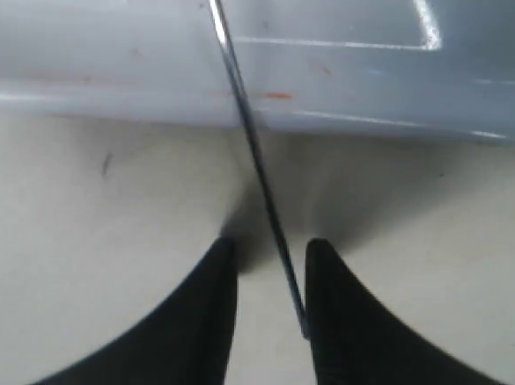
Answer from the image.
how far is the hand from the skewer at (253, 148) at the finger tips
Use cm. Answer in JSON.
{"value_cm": 3.5}

